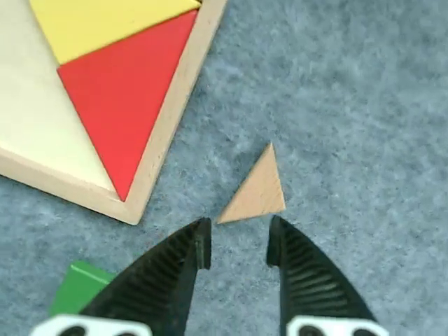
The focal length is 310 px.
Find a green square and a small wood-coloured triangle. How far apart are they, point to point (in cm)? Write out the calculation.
Green square: pixel (78, 297), depth: about 16.5 cm
Small wood-coloured triangle: pixel (258, 192), depth: about 15.3 cm
Difference in the image plane: about 10.9 cm
Depth difference = 16.5 - 15.3 = 1.2 cm
Distance = sqrt(difference in the image plane^2 + depth difference^2) = sqrt(10.9^2 + 1.2^2) = 11.0 cm
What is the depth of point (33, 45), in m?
0.147
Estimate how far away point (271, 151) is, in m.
0.151
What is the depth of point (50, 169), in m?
0.156
